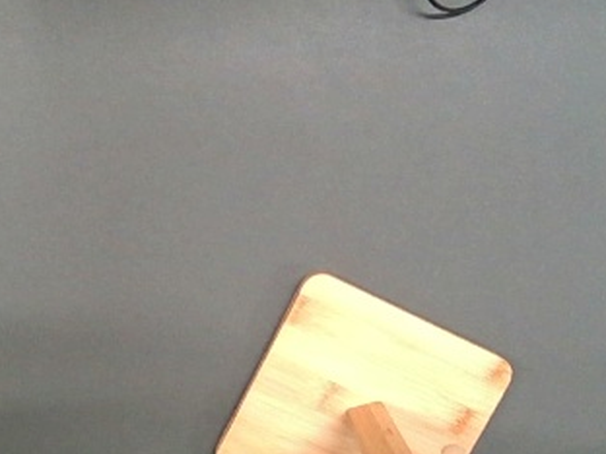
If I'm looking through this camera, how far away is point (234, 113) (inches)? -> Approximately 19.8 in
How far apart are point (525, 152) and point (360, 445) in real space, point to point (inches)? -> Approximately 8.9 in
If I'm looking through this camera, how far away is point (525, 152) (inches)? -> Approximately 21.1 in
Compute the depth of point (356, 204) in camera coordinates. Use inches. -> Approximately 20.6 in
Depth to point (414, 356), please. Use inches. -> Approximately 21.0 in
